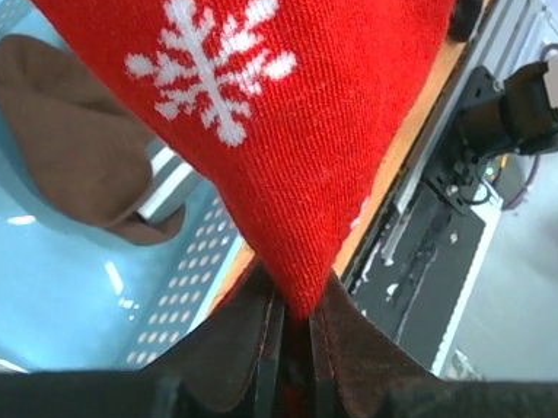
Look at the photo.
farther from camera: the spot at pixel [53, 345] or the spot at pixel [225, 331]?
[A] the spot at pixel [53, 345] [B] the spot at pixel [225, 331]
[A] the spot at pixel [53, 345]
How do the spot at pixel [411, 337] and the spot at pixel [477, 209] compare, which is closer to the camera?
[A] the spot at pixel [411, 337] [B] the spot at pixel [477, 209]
[A] the spot at pixel [411, 337]
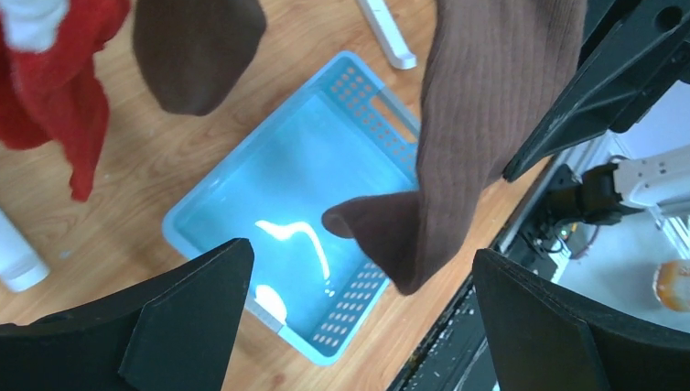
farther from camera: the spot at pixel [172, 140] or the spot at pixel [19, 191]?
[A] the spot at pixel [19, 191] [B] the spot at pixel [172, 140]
[B] the spot at pixel [172, 140]
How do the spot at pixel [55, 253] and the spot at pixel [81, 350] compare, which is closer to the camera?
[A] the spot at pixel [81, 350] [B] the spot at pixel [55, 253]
[A] the spot at pixel [81, 350]
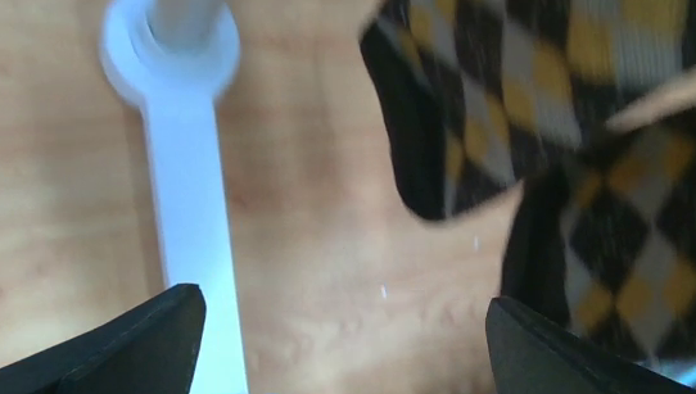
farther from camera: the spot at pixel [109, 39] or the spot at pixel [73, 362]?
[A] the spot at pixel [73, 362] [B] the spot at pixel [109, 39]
[B] the spot at pixel [109, 39]
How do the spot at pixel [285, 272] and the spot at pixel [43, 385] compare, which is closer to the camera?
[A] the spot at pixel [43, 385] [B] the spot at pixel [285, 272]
[A] the spot at pixel [43, 385]
